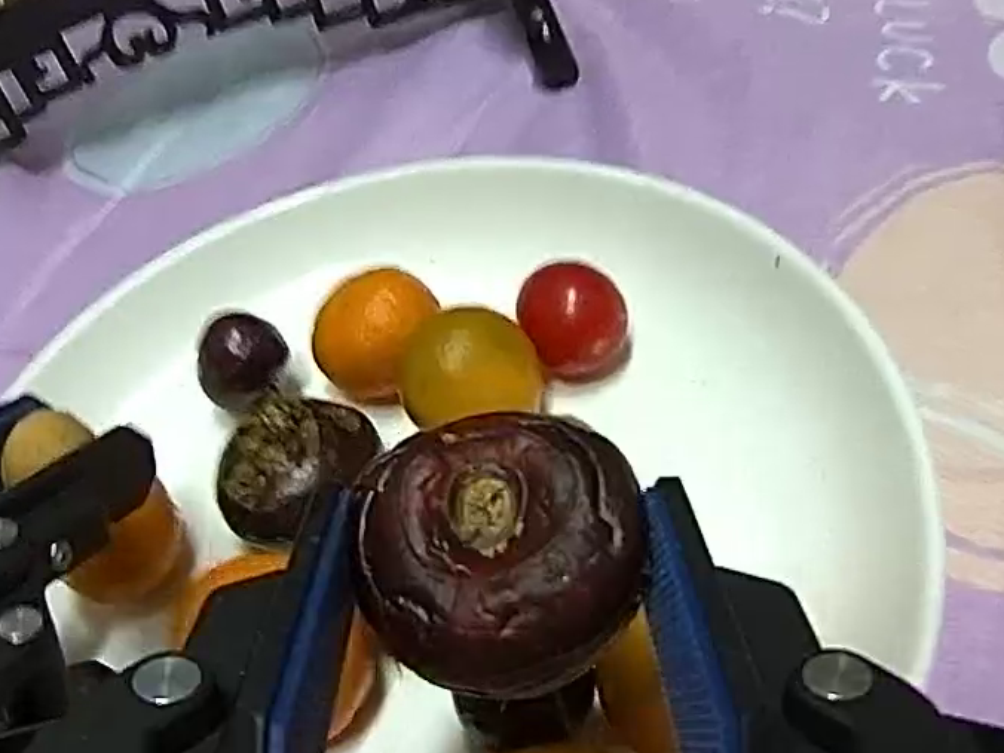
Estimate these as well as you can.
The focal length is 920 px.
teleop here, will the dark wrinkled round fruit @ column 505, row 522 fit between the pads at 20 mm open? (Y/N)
N
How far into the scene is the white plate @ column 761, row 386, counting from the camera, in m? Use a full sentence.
Measured from the camera, the white plate @ column 761, row 386 is 0.222 m away.
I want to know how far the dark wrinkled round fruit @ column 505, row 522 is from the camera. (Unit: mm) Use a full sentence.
From the viewpoint of this photo, the dark wrinkled round fruit @ column 505, row 522 is 111 mm away.
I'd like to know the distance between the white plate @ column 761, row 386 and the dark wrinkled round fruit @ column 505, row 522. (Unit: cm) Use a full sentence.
The actual distance between the white plate @ column 761, row 386 and the dark wrinkled round fruit @ column 505, row 522 is close to 12.7 cm.
